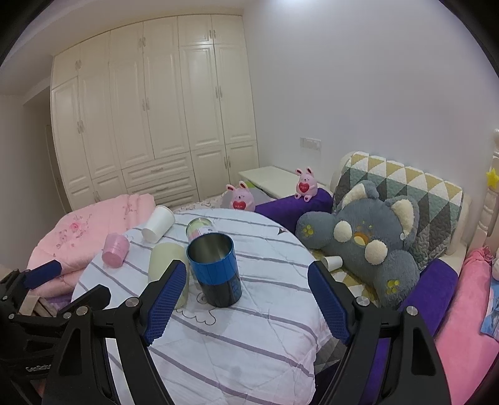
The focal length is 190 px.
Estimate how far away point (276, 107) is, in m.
1.59
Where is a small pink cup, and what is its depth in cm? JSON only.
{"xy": [117, 245], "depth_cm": 37.6}
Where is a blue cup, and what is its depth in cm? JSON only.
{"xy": [210, 253], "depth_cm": 27.7}
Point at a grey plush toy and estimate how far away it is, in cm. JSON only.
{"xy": [371, 232], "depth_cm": 61.1}
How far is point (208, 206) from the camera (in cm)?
162.5
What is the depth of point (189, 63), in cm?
149.3
